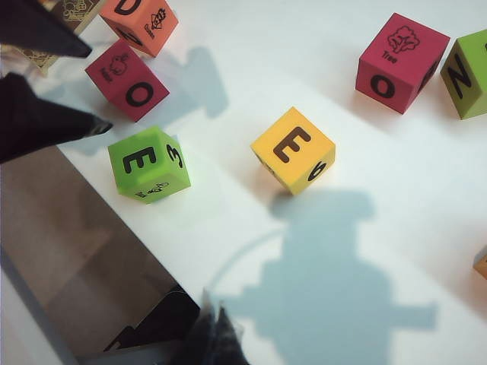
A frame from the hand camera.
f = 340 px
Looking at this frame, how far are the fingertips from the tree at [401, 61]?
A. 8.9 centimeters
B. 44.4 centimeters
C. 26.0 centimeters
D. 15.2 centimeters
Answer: C
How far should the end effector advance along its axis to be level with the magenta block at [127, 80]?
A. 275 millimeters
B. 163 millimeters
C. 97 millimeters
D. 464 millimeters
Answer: A
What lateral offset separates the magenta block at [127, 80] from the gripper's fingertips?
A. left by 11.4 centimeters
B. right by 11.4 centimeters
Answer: A
